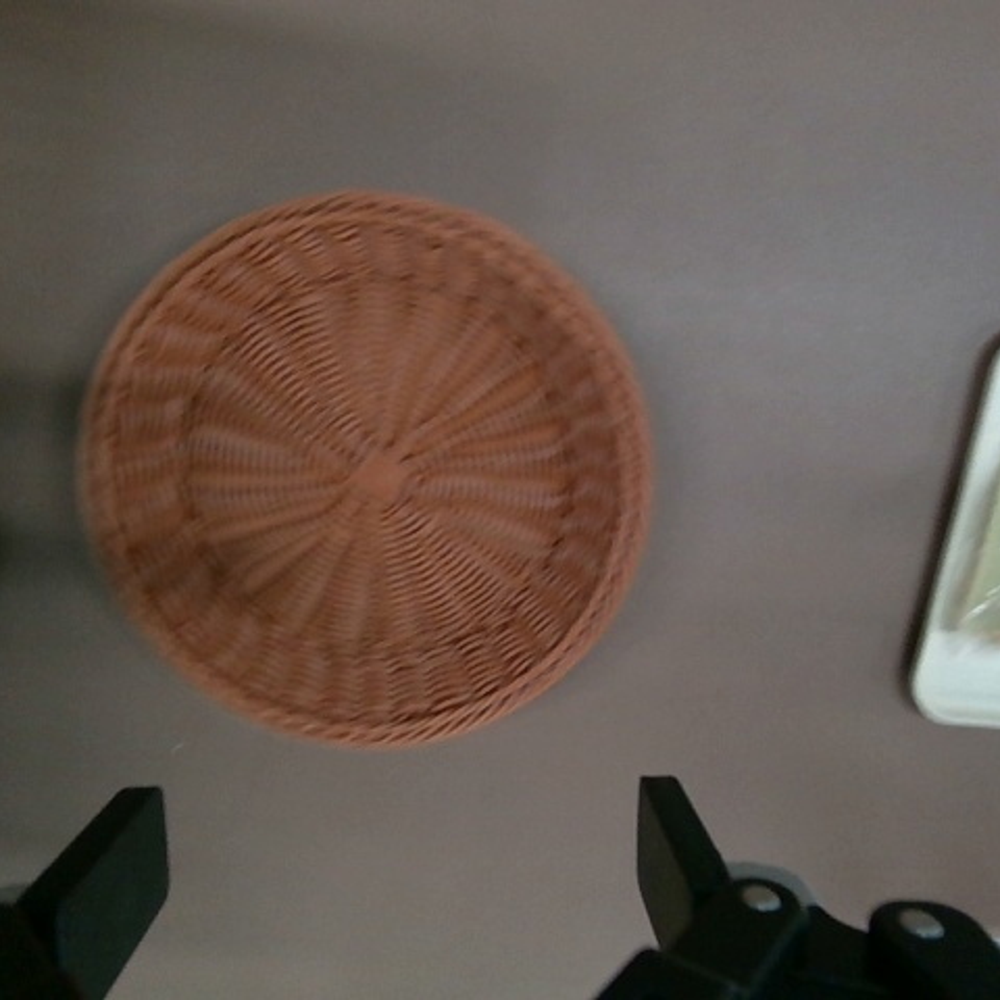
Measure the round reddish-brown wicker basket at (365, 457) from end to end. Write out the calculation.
Real span ≈ 29.4 cm
Edges: (82, 469), (648, 469)
Apparent span = 648 − 82 = 566 px
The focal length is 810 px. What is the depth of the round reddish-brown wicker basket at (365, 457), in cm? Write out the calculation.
Distance = focal length × real span ÷ apparent span = 810 × 29.4 ÷ 566 = 42.1 cm
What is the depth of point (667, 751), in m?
0.534
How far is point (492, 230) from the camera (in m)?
0.398
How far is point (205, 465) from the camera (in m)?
0.457
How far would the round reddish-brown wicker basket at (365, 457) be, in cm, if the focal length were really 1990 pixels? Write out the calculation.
Distance = focal length × real span ÷ apparent span = 1990 × 29.4 ÷ 566 = 103.4 cm
